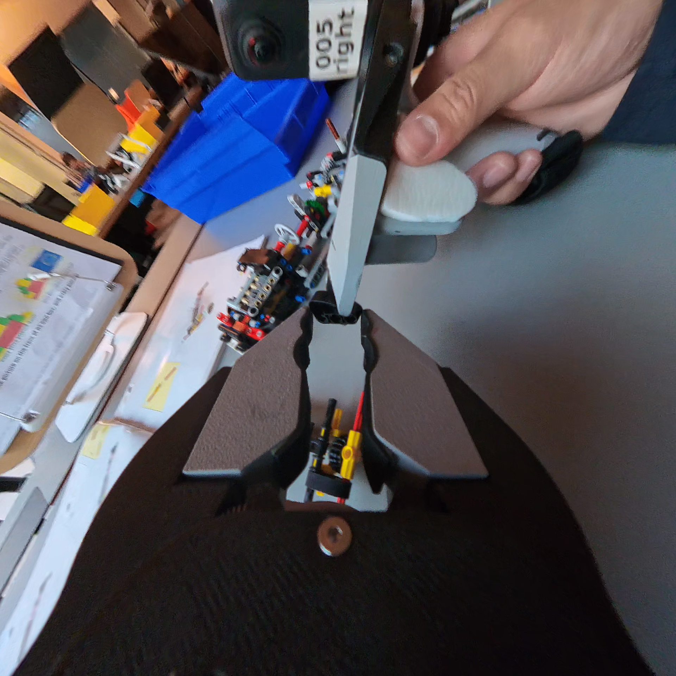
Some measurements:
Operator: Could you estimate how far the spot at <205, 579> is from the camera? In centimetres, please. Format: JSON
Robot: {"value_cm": 4.5}
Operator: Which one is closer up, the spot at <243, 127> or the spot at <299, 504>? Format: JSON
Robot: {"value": "spot at <299, 504>"}
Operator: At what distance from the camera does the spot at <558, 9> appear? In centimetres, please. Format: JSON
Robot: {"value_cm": 10.6}
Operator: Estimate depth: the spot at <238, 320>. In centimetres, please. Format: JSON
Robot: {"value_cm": 26.8}
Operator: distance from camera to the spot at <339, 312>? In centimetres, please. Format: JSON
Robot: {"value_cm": 12.8}
